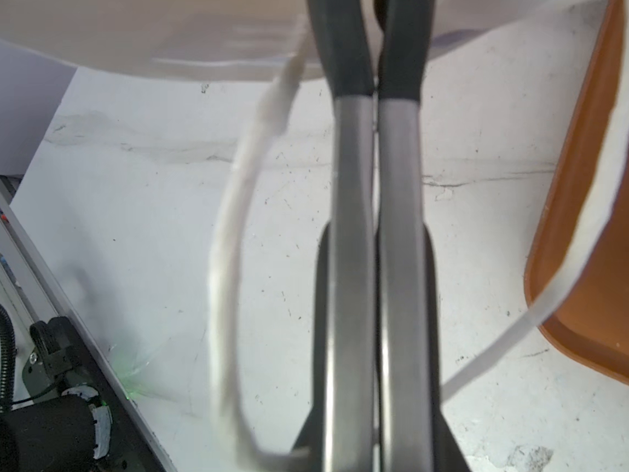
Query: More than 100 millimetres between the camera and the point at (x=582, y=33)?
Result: Yes.
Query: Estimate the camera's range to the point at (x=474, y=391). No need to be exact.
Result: 200 millimetres.
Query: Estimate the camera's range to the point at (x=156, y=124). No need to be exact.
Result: 349 millimetres.
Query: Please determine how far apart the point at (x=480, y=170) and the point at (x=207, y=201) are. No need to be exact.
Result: 211 millimetres.
